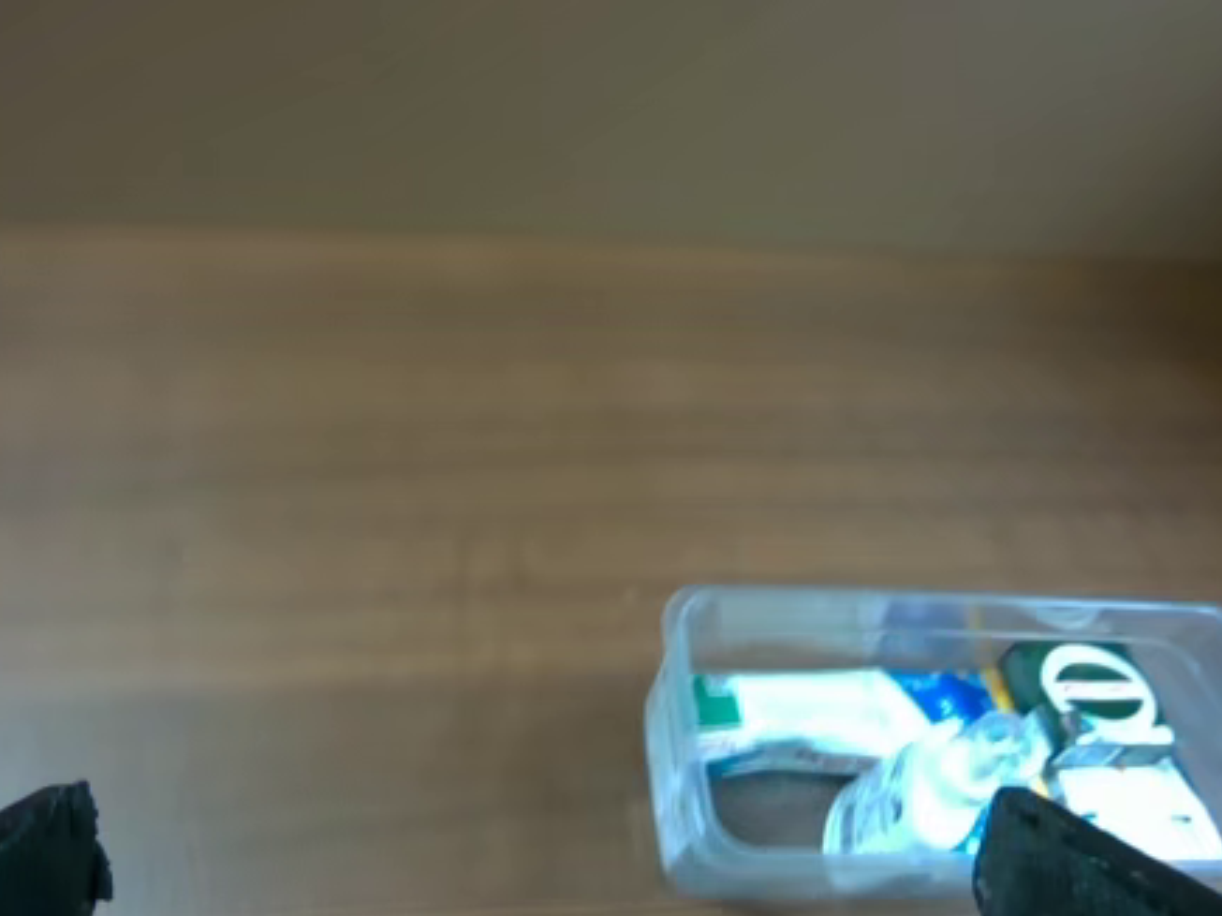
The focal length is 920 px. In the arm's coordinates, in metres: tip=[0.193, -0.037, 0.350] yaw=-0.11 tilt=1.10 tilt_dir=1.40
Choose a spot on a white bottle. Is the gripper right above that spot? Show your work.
White bottle: pixel (914, 802)
Spot straight below the gripper: below the picture
Error right in the picture ≈ 0.199 m
Error up in the picture ≈ 0.104 m
Picture right, in the arm's axes = (cos(yaw), sin(yaw)) = (cos(-0.11), sin(-0.11)) = (0.994, -0.110)
Picture up, in the arm's axes = (-sin(yaw), cos(yaw)) = (0.110, 0.994)
Move = error right * picture right + error up * picture up = 0.199 * (0.994, -0.110) + 0.104 * (0.110, 0.994) = (0.209, 0.081) m
Goal = tip + move = (0.193, -0.037) + (0.209, 0.081) = (0.402, 0.044) m
Distance to move = sqrt(0.209^2 + 0.081^2) = 0.224 m
Lined up (within 0.02 m)? 0.224 >= 0.02, so no
